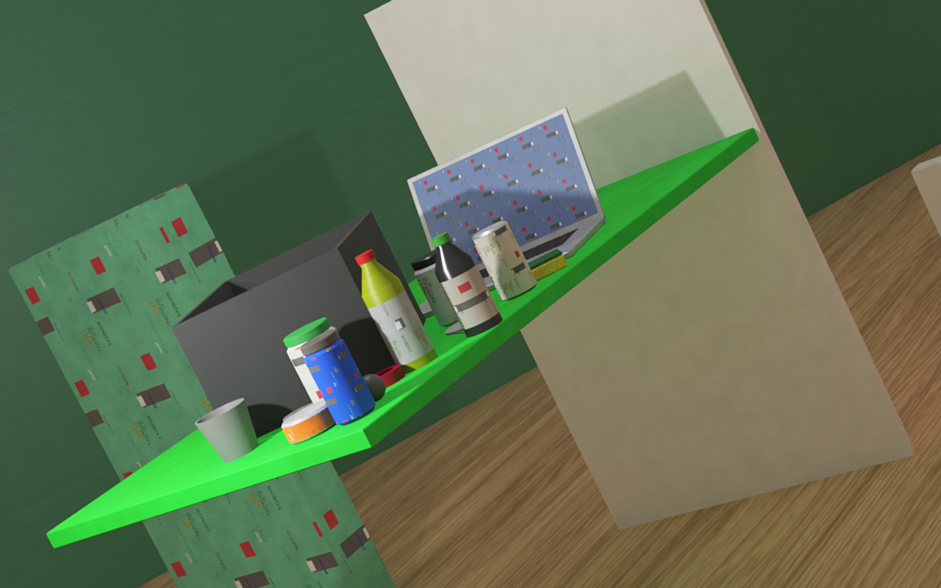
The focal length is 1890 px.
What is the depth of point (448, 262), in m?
2.970
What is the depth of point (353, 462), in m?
6.440
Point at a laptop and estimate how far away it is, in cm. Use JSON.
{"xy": [515, 191], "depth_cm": 357.9}
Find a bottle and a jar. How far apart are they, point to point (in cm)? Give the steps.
Bottle: pixel (464, 287), depth ≈ 297.0 cm
Jar: pixel (337, 378), depth ≈ 275.4 cm
Difference in the image plane ≈ 22.7 cm
Depth difference = 297.0 - 275.4 = 21.6 cm
Distance = √(difference in the image plane² + depth difference²) = √(22.7² + 21.6²) = 31.3 cm
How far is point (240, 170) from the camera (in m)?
6.323
